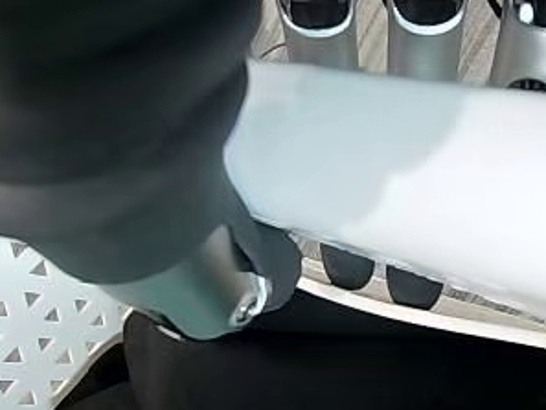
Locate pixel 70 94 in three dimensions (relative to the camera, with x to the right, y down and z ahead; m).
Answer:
(-0.018, -0.010, 0.060)

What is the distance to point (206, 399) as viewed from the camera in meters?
0.17

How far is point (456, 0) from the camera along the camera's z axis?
0.351 ft

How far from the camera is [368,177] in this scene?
8.0cm

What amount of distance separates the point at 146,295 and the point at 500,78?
0.08 m

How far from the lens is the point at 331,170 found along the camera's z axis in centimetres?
8.3

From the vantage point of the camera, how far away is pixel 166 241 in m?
0.08

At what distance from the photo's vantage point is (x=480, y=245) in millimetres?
72

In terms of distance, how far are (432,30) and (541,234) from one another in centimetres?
5.8

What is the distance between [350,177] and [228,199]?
1.9cm

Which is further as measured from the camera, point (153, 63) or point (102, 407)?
point (102, 407)

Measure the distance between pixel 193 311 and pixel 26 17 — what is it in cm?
5.3

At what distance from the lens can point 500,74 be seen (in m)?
0.11

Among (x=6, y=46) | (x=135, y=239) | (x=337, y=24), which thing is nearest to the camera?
(x=6, y=46)

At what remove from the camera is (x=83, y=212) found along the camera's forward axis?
2.83 inches

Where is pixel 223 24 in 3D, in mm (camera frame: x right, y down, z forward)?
(-5, -19, 66)

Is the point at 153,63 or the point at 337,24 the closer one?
the point at 153,63

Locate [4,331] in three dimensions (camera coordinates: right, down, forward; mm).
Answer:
(-92, 45, 217)

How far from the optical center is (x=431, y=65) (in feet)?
0.39

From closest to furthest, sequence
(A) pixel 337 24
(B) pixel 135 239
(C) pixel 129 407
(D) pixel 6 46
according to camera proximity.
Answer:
(D) pixel 6 46 < (B) pixel 135 239 < (A) pixel 337 24 < (C) pixel 129 407

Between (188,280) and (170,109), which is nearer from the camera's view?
(170,109)

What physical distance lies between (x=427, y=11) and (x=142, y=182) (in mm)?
64
